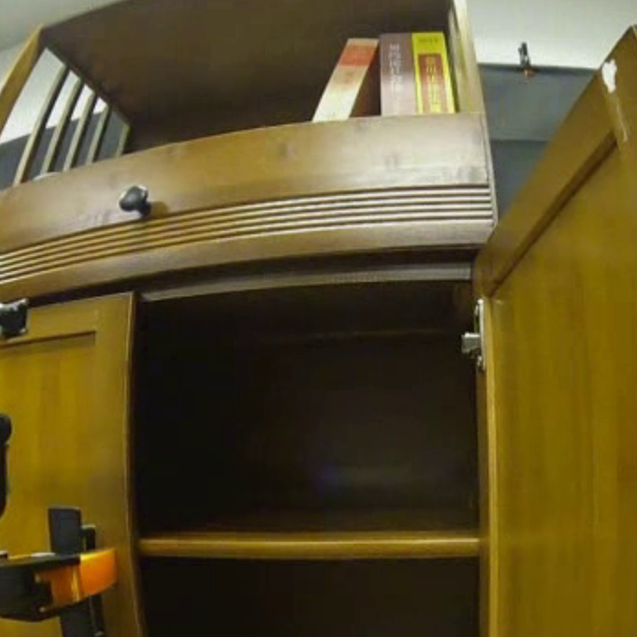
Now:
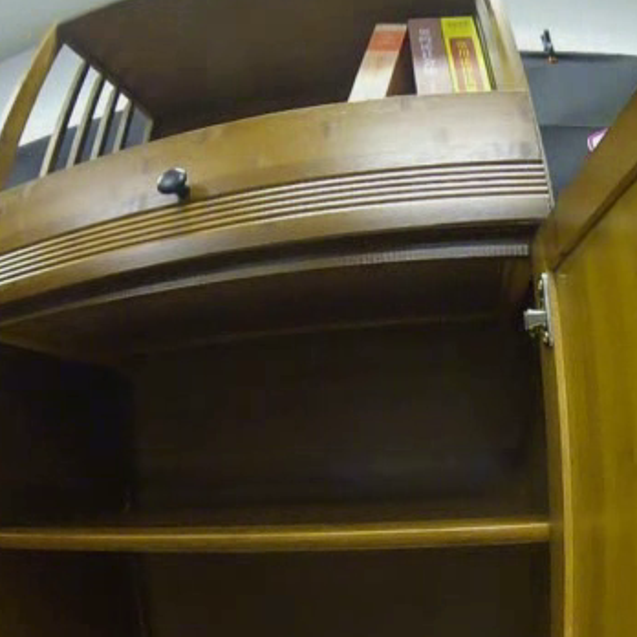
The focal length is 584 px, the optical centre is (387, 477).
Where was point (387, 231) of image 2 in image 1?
[336, 253]
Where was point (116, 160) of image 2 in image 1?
[85, 173]
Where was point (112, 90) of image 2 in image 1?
[91, 95]
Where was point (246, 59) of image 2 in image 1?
[224, 69]
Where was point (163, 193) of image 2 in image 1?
[126, 209]
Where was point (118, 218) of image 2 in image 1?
[83, 232]
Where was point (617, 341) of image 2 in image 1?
[534, 368]
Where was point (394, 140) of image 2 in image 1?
[348, 162]
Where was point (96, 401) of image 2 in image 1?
hidden
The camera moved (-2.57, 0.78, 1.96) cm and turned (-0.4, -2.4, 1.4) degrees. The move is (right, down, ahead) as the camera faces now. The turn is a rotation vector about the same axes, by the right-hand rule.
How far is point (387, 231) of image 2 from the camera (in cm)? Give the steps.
Same point in image 1: (336, 253)
Lens distortion: too large to triangulate
Estimated depth ≈ 38.4 cm
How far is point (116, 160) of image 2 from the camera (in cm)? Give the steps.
Same point in image 1: (85, 173)
Lens distortion: too large to triangulate
Estimated depth ≈ 42.0 cm
